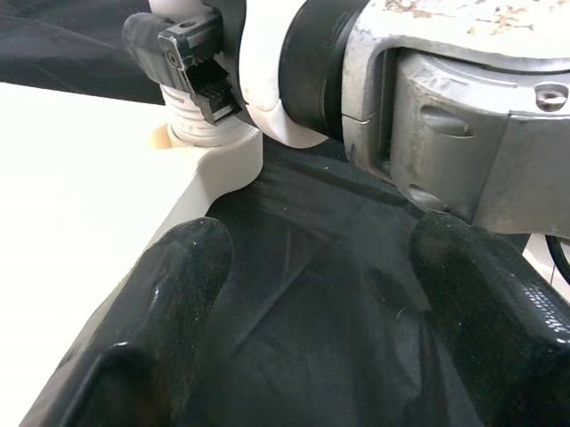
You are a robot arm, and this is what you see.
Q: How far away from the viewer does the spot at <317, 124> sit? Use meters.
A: Around 0.105 m.
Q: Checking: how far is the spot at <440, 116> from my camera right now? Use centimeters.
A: Around 7.7 cm.
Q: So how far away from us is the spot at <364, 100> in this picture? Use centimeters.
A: Around 8.6 cm.
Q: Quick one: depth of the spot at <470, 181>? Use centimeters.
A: Around 8.2 cm.
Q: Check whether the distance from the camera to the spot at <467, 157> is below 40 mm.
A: No.
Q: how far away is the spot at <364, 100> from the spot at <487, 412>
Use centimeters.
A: Around 6.9 cm.
